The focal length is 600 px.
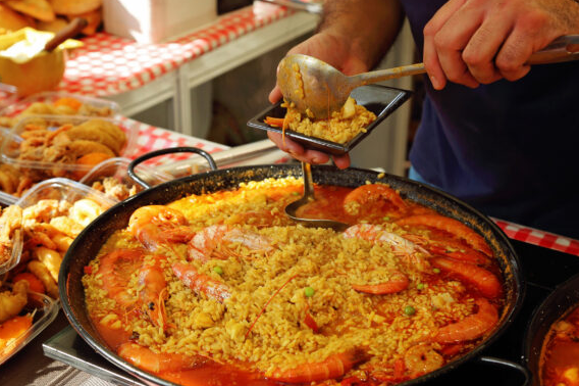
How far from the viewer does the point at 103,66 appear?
348 centimetres

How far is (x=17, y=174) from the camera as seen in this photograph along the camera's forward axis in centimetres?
228

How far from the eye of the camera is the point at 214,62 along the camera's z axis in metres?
3.91

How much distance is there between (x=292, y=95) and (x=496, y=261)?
0.74 m

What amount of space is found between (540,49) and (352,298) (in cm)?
74

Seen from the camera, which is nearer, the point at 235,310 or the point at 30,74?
the point at 235,310

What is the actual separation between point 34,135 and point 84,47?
5.02 ft

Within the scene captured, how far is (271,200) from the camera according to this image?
1940 millimetres

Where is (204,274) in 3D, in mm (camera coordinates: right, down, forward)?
(-217, 206, 1524)

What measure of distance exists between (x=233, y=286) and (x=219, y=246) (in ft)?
0.58

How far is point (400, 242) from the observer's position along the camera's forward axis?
1.64 m

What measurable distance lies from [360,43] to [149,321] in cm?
138

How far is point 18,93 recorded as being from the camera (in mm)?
3025

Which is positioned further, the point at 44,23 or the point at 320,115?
the point at 44,23

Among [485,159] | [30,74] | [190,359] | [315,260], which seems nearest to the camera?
[190,359]

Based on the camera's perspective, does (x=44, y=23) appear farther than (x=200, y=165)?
Yes

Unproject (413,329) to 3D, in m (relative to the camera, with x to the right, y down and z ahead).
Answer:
(0.29, 0.32, 1.40)

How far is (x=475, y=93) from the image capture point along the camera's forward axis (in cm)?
229

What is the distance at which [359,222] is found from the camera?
1.84 meters

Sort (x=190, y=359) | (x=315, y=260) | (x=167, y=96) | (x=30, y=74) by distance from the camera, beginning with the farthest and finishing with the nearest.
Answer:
1. (x=167, y=96)
2. (x=30, y=74)
3. (x=315, y=260)
4. (x=190, y=359)

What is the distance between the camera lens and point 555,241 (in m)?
2.10

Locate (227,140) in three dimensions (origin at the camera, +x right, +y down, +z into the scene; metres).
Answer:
(-0.47, -0.40, 4.54)

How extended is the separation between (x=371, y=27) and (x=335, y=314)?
1398 millimetres
